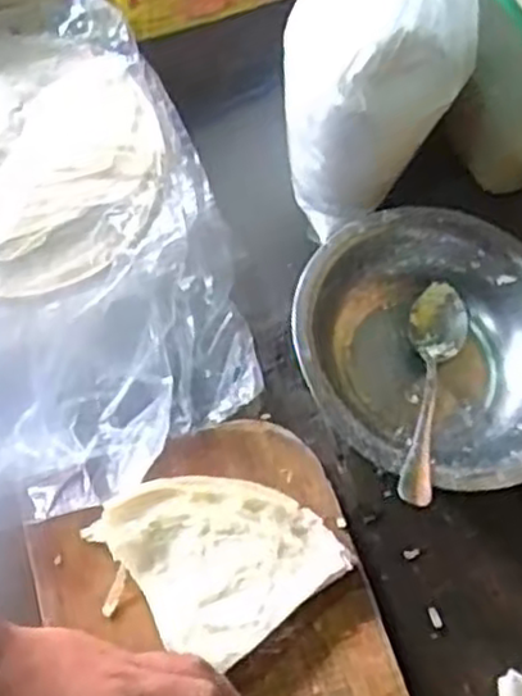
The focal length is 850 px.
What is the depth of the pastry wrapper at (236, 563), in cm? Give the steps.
Edge pixels: (117, 494), (250, 654)
True span ≈ 12.2 cm
Apparent span = √((250 - 117)² + (654 - 494)²) = 208 px
Depth = focal length × true span / apparent span = 850 × 12.2 / 208 = 49.9 cm
